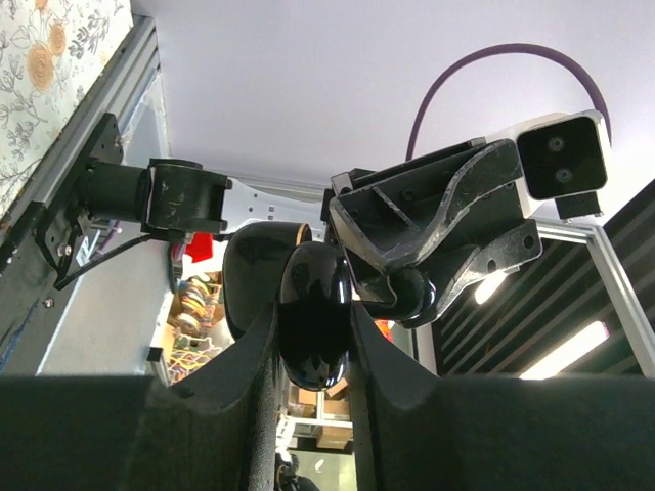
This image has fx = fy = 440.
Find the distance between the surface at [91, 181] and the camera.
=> The camera is 46.5 centimeters from the surface at [91, 181].
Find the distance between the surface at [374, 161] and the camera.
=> The camera is 85.6 centimeters from the surface at [374, 161].
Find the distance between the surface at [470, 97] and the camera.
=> The camera is 74.4 centimeters from the surface at [470, 97].
